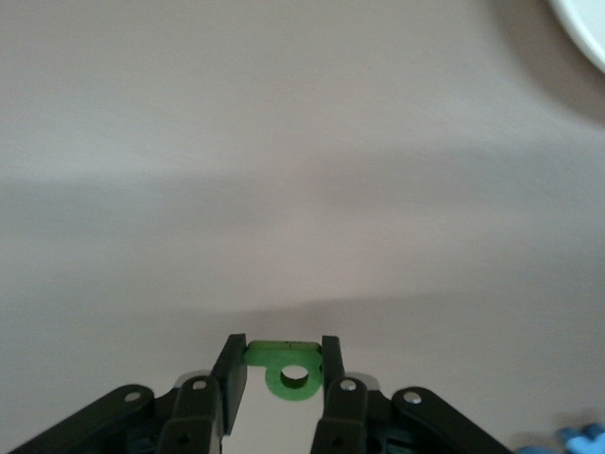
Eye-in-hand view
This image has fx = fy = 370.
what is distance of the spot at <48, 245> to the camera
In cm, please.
About 19.8 centimeters.
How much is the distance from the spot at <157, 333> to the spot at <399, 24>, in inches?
About 8.1 inches.
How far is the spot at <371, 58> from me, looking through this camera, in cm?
About 17.8 centimeters.
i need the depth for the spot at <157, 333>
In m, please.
About 0.205 meters.
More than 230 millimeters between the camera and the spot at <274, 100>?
No.
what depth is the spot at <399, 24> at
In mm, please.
About 175 millimeters.
